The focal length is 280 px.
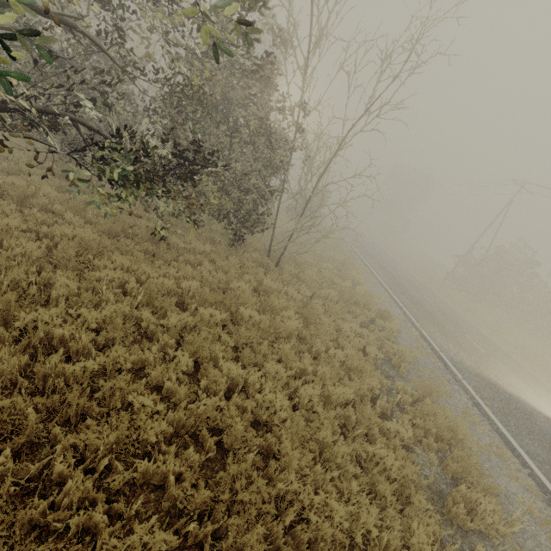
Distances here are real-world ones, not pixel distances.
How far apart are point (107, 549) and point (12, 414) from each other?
5.87 ft

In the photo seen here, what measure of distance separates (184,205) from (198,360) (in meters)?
4.06

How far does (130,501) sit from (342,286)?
1037cm

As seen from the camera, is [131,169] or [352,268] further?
[352,268]

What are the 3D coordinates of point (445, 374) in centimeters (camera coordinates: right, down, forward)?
(587, 343, 952)

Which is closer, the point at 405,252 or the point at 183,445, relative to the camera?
the point at 183,445

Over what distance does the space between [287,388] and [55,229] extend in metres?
6.60

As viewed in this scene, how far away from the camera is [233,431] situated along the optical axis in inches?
153

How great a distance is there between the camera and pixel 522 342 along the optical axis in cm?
1900

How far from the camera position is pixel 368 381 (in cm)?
676

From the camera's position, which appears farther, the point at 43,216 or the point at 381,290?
the point at 381,290

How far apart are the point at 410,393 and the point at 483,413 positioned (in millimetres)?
2982

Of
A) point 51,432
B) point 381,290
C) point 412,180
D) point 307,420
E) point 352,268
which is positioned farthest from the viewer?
point 412,180

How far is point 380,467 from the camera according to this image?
4637 mm

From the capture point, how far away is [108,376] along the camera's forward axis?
4.28 metres

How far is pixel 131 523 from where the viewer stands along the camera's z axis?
9.70 ft

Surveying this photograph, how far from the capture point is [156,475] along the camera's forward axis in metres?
3.30

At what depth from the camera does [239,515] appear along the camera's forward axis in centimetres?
318

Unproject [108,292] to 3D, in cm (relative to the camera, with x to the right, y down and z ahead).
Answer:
(-328, 33, 539)

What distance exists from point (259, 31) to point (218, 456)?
16.6ft

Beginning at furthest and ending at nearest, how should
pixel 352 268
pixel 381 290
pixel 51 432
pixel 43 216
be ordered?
1. pixel 352 268
2. pixel 381 290
3. pixel 43 216
4. pixel 51 432

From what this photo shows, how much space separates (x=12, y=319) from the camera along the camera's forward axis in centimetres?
412

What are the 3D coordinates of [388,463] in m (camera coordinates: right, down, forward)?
(1.86, 3.10, 4.54)
